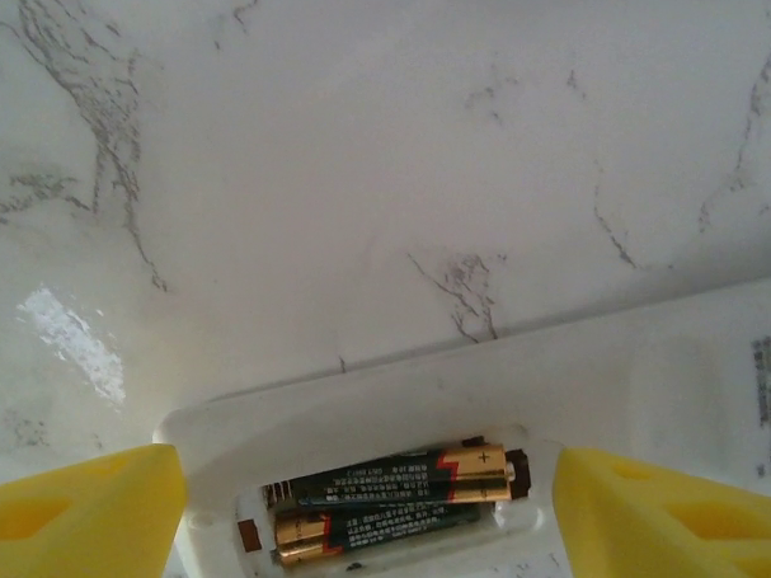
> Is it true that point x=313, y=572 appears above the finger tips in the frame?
no
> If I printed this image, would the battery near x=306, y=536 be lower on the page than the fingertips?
yes
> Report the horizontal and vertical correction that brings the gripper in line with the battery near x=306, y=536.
1.2 cm to the left, 1.8 cm down
